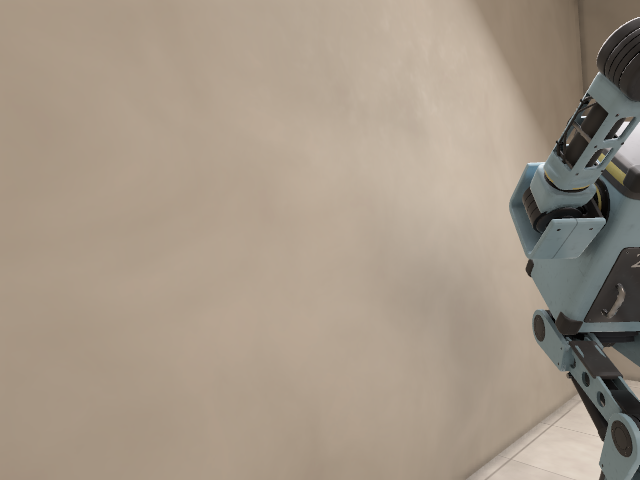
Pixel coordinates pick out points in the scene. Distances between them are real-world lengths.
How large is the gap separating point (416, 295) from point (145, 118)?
3.056 feet

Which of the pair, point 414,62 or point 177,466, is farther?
point 414,62

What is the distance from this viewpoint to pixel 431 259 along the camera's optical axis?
55.09 inches

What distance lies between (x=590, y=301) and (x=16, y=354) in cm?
113.0

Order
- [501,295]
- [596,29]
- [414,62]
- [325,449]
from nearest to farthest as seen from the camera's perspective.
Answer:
[325,449] → [414,62] → [501,295] → [596,29]

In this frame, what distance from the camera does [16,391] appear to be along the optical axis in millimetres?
617

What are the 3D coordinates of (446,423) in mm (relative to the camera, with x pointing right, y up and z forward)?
(426, -618, 1405)

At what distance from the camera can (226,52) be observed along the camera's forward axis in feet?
2.944

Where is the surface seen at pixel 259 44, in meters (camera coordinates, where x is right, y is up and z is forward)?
(-0.139, 0.449, 0.959)

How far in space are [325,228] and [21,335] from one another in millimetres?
664

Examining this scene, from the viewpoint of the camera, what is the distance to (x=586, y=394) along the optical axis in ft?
3.393

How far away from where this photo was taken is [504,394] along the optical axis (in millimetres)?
1715

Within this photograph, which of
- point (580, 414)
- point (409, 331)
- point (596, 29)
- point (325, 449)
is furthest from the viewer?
point (596, 29)

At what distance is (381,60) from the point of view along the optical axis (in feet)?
4.176

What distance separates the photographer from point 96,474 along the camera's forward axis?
68.2 cm

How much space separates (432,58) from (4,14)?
1.254 meters

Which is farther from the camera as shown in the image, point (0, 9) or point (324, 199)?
point (324, 199)

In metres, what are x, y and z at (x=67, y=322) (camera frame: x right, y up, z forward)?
(-0.403, -0.132, 0.666)

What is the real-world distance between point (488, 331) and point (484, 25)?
128.7 centimetres

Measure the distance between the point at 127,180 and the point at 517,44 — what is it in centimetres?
201.4

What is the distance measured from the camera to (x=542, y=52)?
89.17 inches

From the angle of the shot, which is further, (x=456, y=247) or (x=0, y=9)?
(x=456, y=247)

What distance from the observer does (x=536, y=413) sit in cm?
192.9
